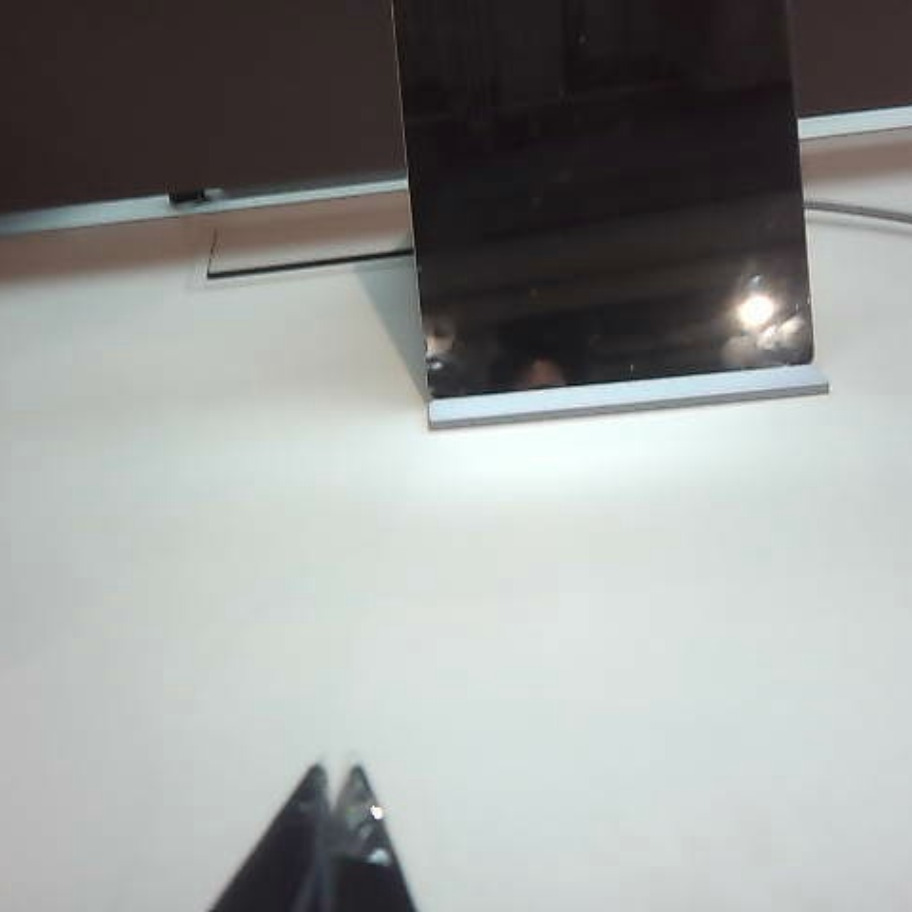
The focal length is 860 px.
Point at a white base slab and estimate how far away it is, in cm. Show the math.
Pixel: (772, 380)
Edges: (429, 414), (824, 378)
Span in pixels = √((824 − 429)² + (414 − 378)²) = 397 px
Physical span ≈ 19.7 cm
Depth = focal length × physical span / span in pixels = 860 × 19.7 / 397 = 42.7 cm
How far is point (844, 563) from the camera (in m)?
0.332
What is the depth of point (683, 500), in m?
0.371
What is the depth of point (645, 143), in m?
0.440
